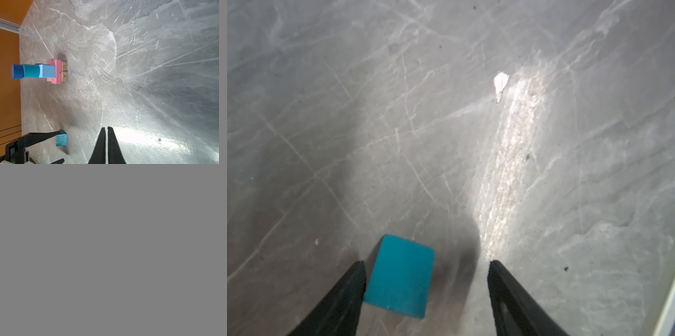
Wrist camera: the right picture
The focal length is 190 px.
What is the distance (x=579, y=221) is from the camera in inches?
4.65

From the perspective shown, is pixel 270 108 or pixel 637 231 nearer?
pixel 270 108

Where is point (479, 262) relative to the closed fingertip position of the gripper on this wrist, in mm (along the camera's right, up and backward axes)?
(29, -2, -19)

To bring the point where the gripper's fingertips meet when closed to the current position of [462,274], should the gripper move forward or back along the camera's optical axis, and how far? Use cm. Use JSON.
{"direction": "forward", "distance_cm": 1.8}

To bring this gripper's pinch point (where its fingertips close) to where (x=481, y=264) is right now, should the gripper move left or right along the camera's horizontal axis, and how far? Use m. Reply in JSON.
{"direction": "right", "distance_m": 0.030}

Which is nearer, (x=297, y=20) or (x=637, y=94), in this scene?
(x=297, y=20)

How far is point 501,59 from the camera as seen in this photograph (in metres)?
0.100

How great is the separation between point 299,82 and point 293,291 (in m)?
0.109

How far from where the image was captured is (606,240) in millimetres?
122

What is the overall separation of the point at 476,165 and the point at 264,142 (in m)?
0.113

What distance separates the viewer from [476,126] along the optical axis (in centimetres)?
10.2

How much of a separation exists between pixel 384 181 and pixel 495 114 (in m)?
0.068

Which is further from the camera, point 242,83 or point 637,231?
point 637,231

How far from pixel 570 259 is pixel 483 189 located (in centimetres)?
6.5

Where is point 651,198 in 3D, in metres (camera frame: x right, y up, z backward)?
(0.112, -0.016, -0.122)

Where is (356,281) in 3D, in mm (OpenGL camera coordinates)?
(-43, -47, -80)

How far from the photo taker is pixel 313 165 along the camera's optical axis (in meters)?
0.092

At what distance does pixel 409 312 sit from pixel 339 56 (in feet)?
0.399

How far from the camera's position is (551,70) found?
104 millimetres

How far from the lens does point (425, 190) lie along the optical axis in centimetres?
10.3

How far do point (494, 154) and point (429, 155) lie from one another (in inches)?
1.39

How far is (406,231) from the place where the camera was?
104mm

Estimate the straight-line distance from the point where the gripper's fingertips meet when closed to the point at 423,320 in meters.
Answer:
0.040

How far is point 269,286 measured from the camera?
0.317ft

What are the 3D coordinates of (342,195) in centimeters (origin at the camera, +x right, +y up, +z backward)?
(-5.9, -1.4, -9.6)
